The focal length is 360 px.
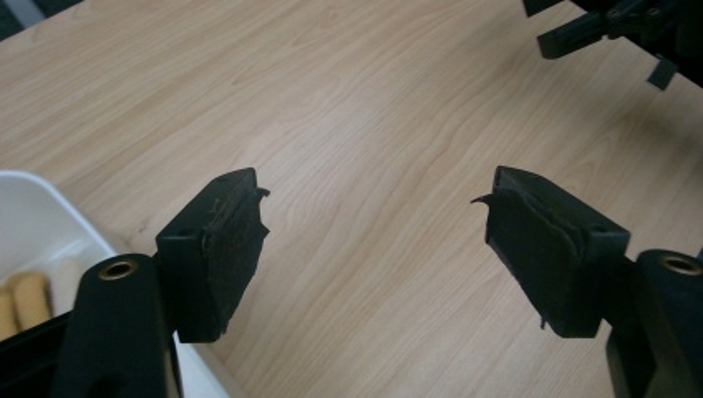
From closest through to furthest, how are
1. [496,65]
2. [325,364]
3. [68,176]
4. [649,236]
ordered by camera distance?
[325,364] → [68,176] → [649,236] → [496,65]

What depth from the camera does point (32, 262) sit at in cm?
26.5

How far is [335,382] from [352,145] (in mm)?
197

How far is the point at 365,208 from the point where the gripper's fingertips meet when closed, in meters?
0.20

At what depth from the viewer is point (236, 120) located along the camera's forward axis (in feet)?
1.09

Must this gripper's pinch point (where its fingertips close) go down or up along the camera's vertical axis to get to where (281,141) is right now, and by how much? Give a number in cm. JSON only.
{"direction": "up", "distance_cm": 4.8}

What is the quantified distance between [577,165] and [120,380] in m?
0.39

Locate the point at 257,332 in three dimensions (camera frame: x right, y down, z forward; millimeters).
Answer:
(-70, 99, 267)

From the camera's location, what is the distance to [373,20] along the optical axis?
0.40m

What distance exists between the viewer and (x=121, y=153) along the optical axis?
0.31m

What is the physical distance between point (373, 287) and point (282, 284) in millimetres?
72

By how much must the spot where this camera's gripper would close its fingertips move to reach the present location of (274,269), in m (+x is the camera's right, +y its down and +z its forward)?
(-0.066, 0.060, 0.178)

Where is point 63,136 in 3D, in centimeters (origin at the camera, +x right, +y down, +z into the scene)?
(-25.1, -5.5, 31.1)

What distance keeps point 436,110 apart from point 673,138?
0.817ft

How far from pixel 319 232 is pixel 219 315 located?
0.22 m

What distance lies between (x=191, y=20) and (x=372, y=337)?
14.00 inches

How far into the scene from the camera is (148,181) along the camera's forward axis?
0.995 ft

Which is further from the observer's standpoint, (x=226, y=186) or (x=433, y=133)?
(x=433, y=133)

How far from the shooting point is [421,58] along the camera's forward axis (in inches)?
14.96

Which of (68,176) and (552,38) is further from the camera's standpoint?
(68,176)

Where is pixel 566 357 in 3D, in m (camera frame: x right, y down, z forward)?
(0.168, 0.124, 0.281)

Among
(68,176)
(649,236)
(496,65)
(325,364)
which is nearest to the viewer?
(325,364)

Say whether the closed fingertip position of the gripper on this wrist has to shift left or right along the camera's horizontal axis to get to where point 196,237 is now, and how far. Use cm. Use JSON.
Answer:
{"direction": "left", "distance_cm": 3.5}

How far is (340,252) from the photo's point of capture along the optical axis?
0.29 metres

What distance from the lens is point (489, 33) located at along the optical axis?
40.2 centimetres

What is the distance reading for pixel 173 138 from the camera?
320 millimetres

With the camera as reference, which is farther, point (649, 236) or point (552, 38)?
point (649, 236)
